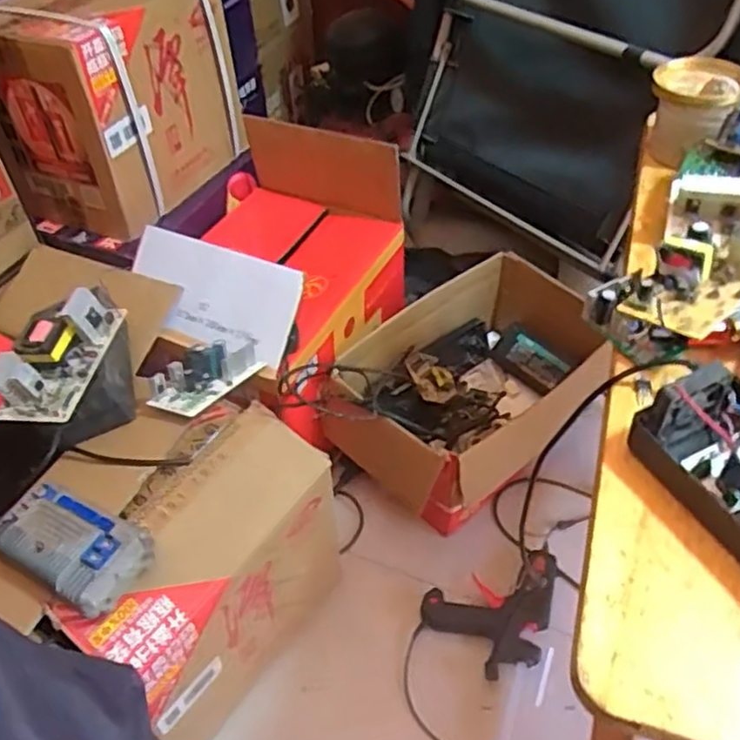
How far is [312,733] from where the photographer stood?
0.866 metres

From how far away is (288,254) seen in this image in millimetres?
1061

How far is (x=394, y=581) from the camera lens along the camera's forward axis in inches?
38.65

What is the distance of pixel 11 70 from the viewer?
85.7 centimetres

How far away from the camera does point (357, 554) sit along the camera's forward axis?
1.014m

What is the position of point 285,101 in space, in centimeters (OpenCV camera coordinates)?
(-20.1, -63.7, 164.2)

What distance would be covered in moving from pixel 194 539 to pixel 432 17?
1054 millimetres

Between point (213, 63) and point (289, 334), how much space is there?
446mm

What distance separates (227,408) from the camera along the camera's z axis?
0.817 m

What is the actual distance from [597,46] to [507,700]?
35.02 inches

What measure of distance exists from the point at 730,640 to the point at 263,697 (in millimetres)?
679

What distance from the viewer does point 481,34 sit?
3.784ft

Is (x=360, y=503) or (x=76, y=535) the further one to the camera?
(x=360, y=503)

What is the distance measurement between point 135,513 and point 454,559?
48.4 centimetres

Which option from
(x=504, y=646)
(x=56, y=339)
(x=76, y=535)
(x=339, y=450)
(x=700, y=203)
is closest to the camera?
(x=700, y=203)

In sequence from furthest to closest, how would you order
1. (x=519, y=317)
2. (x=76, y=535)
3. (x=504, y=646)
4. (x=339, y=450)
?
(x=519, y=317) > (x=339, y=450) > (x=504, y=646) > (x=76, y=535)

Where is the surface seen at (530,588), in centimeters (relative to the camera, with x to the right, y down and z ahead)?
(21.6, 29.6, 94.9)

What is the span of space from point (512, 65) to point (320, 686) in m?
0.987

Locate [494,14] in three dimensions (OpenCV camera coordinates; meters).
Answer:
(0.194, -0.561, 1.108)

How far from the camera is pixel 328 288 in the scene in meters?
1.010

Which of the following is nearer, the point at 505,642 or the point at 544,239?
the point at 505,642

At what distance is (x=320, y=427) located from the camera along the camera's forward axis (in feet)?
3.386

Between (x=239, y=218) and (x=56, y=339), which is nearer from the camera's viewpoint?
(x=56, y=339)
